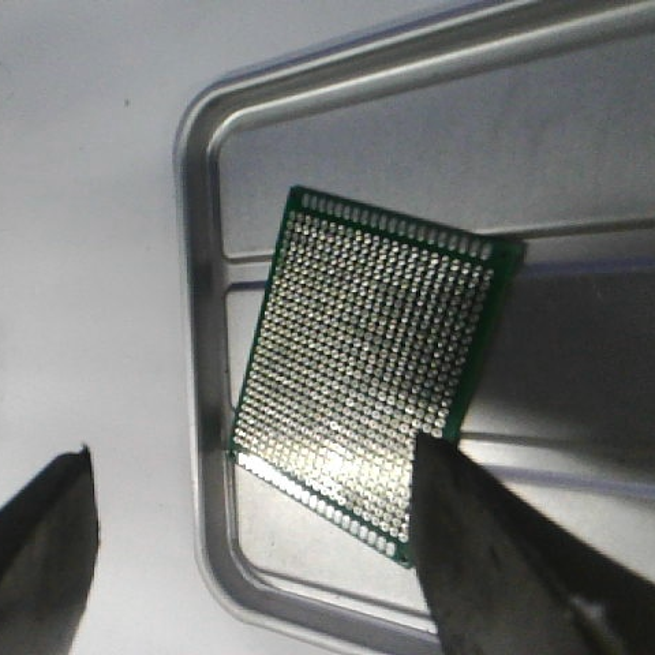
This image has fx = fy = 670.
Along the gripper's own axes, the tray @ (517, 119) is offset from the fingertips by 5.6 cm right, 5.9 cm up and 5.1 cm forward.
